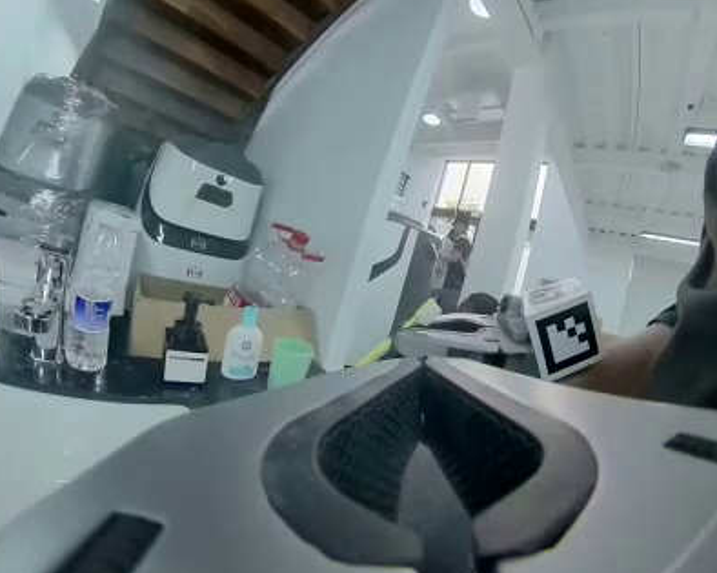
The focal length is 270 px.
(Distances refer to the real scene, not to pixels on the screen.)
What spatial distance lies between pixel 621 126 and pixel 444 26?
7.148 ft

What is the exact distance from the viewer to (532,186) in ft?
4.220

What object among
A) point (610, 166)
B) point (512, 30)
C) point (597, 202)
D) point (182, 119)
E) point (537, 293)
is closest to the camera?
point (537, 293)

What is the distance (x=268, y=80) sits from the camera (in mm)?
1555

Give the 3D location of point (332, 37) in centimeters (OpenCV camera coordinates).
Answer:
(-26.8, -167.1, 141.9)

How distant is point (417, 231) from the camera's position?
57.28 inches

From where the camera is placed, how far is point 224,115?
5.788ft

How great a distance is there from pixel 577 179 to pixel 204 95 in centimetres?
408.6

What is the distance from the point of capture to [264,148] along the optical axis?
1.718 meters

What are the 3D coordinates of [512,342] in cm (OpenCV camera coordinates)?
(13.4, 5.6, 22.6)

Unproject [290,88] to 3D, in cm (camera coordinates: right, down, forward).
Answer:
(-56.4, -140.2, 168.5)

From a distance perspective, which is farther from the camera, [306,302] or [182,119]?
[182,119]

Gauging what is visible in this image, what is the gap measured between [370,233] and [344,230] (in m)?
0.101

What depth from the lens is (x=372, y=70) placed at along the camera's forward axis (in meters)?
1.014

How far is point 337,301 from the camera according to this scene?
0.964 meters

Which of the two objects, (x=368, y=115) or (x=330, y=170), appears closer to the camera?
(x=368, y=115)

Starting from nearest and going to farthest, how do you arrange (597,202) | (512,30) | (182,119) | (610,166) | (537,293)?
(537,293)
(512,30)
(182,119)
(610,166)
(597,202)

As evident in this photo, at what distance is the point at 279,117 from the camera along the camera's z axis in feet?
5.490

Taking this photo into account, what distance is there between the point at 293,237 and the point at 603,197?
14.529ft

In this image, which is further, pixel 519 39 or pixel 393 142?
pixel 519 39

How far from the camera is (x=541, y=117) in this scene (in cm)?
119.4

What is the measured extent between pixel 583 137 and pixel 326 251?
9.520ft

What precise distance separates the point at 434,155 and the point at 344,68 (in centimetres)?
301.3
